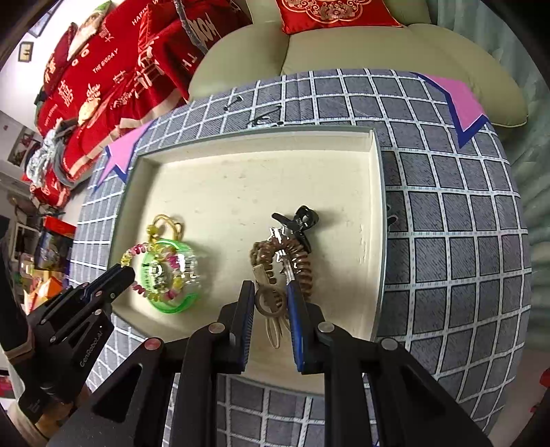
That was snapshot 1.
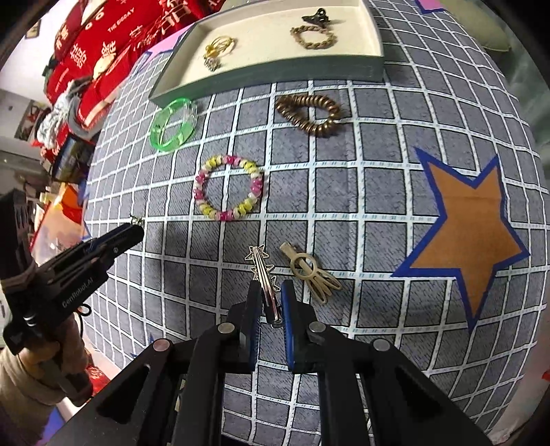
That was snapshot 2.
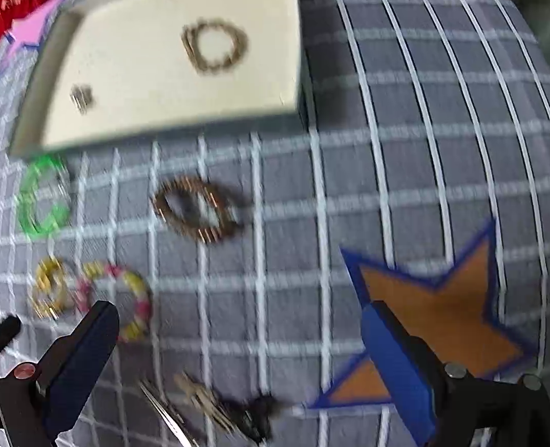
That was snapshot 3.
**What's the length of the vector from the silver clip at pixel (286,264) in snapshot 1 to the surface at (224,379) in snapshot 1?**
132 millimetres

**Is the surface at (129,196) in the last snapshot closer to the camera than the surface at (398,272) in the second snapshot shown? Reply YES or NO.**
NO

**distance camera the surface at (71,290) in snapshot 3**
223 millimetres

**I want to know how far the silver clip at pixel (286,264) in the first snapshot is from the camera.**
150 millimetres

